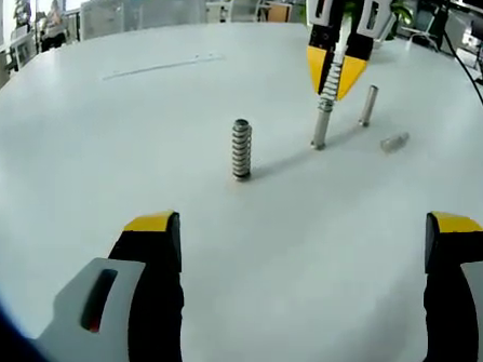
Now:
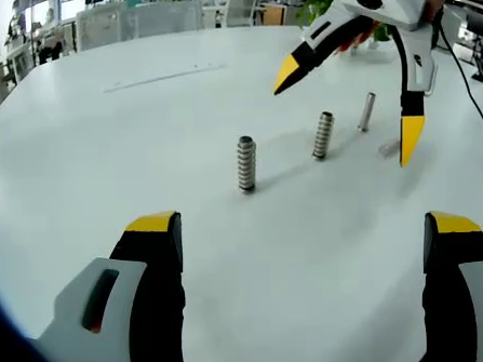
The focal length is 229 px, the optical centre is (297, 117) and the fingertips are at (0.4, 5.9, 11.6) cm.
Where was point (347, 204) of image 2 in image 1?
[346, 197]
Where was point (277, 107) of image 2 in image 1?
[277, 98]
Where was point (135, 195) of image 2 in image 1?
[130, 183]
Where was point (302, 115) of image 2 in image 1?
[303, 106]
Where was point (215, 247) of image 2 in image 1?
[210, 239]
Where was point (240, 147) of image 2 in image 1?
[235, 130]
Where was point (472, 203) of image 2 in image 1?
[475, 204]
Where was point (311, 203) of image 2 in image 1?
[309, 195]
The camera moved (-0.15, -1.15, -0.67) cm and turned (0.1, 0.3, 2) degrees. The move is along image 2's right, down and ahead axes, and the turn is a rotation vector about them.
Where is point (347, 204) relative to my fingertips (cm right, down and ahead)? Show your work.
Match in image 1: (346, 197)
Lens distortion: small
With the camera's turn undone = (346, 197) rotated by (-0.1, -0.3, -2) degrees = (348, 196)
Parallax in y = 196 − 204 = -8 px, too small to triangulate
Estimated depth ≈ 20.7 cm
Right of the camera ≈ 4.8 cm
Down from the camera ≈ 8.5 cm
Offset = (right, down, depth) − fingertips = (4.8, 8.5, 20.7) − (0.4, 5.9, 11.6) = (4.4, 2.6, 9.1) cm
Between the fingers? no
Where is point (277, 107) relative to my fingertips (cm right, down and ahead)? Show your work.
Match in image 1: (277, 98)
Lens distortion: small
With the camera's turn undone = (277, 98) rotated by (-0.1, -0.3, -2) degrees = (275, 99)
Parallax in y = 99 − 107 = -8 px, too small to triangulate
Estimated depth ≈ 36.8 cm
Right of the camera = (x − centre x) × depth / focal length = (277 − 297) × 36.8 / 229 = -3.2 cm
Down from the camera = (y − centre y) × depth / focal length = (107 − 117) × 36.8 / 229 = -1.6 cm
Offset = (right, down, depth) − fingertips = (-3.2, -1.6, 36.8) − (0.4, 5.9, 11.6) = (-3.6, -7.5, 25.2) cm
Between the fingers? no
